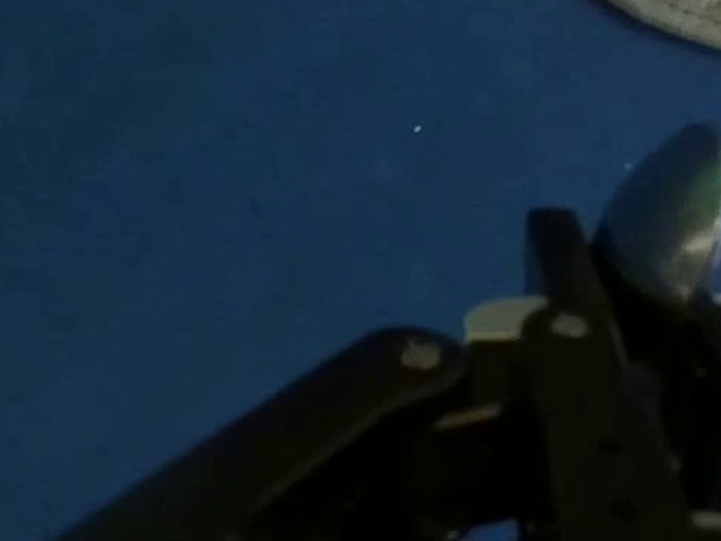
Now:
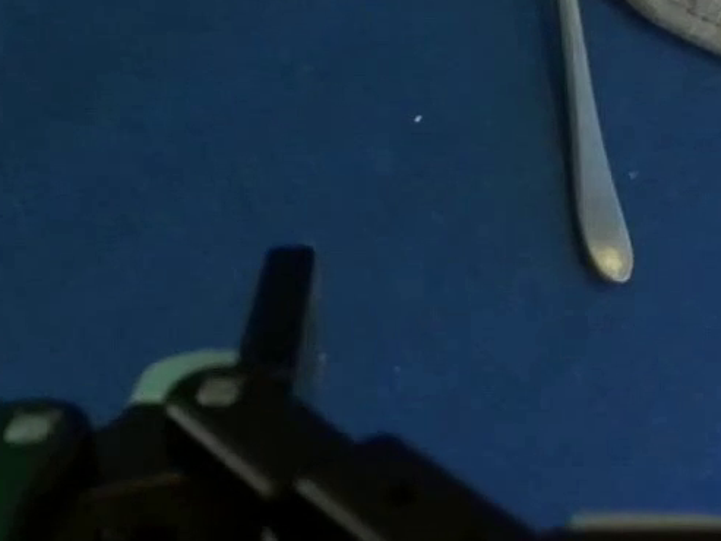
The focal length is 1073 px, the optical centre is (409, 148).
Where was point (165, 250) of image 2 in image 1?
[188, 269]
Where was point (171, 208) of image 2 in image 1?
[190, 229]
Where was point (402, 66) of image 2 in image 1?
[398, 79]
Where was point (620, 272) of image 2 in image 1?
hidden
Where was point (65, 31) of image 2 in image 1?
[79, 72]
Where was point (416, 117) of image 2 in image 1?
[415, 127]
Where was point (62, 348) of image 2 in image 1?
[98, 367]
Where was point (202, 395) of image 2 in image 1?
on the gripper
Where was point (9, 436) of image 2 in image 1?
on the gripper
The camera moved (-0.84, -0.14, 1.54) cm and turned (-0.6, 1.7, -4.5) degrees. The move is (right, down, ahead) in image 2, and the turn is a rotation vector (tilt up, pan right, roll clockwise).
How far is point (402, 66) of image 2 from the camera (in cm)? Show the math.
Match in image 1: (398, 79)
Lens distortion: small
Without the rotation = (398, 79) rotated by (0.6, -1.7, 4.5) degrees = (372, 66)
Parallax in x = 372 - 402 = -30 px
Pixels from centre = 372 - 409 = -37 px
Depth = (focal length * move right - pixels from centre * move ahead) / parallax = (1073 * (-0.84) - (-37) * 1.54) / (-30) = (-901.32 - (-56.98)) / (-30) = -844.34 / (-30) = 28.1 cm
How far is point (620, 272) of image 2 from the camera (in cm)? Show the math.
Match in image 1: hidden, so can't triangulate
Depth by eye ≈ 28.9 cm
